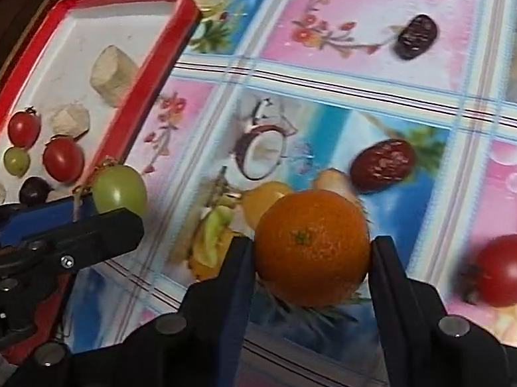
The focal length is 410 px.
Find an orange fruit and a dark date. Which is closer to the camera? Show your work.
Orange fruit: pixel (311, 241), depth: about 11.2 cm
Dark date: pixel (385, 163), depth: about 17.9 cm
Depths: 11.2 < 17.9
Closer to the camera: orange fruit
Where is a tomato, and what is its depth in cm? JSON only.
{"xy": [514, 262], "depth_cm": 13.4}
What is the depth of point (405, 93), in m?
0.210
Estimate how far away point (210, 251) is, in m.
0.206
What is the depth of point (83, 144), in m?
0.275
